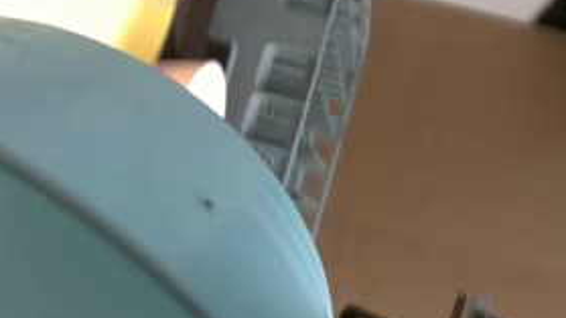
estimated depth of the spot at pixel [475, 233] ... 114.6 centimetres
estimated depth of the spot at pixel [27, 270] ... 14.1 centimetres
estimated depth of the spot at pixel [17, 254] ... 13.9 centimetres
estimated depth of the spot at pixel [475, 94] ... 117.5 centimetres
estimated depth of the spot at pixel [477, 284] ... 113.9 centimetres
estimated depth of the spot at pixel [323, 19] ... 51.1 centimetres
